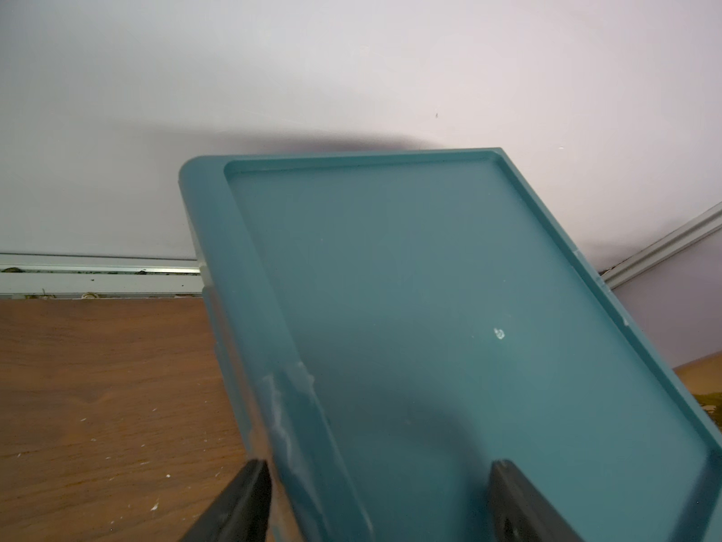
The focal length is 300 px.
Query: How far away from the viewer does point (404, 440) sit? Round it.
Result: Depth: 10cm.
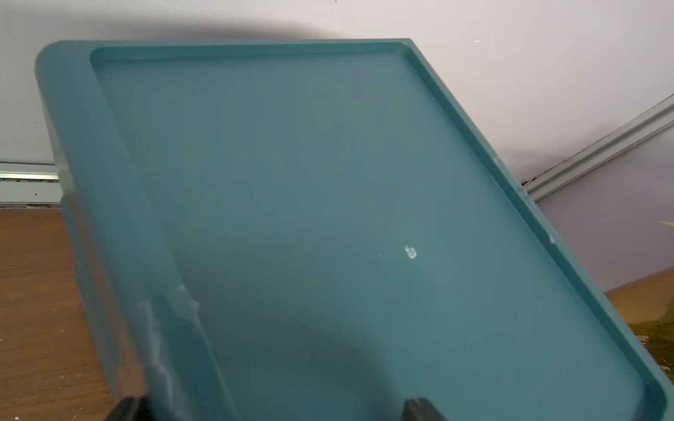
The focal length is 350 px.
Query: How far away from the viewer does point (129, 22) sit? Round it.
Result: Depth: 21cm.
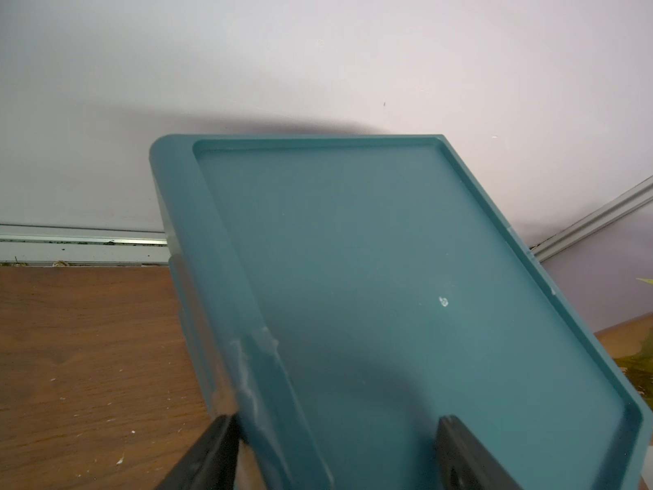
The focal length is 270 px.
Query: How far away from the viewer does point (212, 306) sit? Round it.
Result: Depth: 9cm.
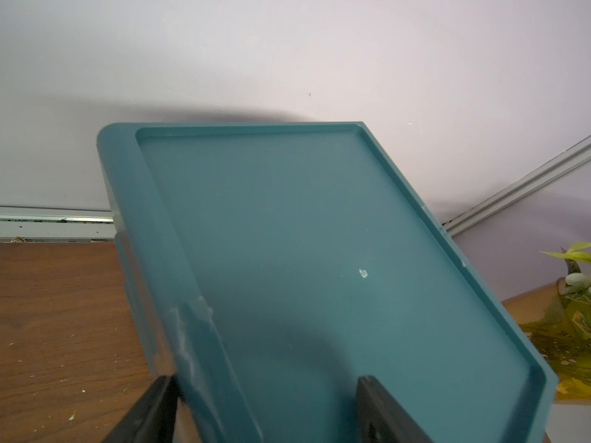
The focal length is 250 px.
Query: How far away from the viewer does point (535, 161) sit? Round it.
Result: Depth: 52cm.
